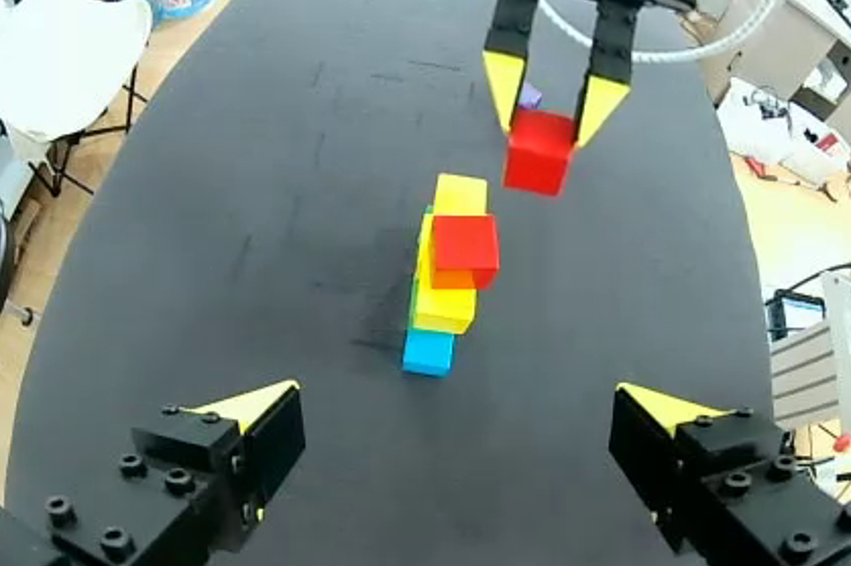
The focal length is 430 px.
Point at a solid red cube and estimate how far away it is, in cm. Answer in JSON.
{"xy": [542, 137], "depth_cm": 20.3}
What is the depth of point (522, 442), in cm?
27.6
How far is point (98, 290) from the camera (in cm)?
26.7
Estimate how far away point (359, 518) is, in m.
0.235
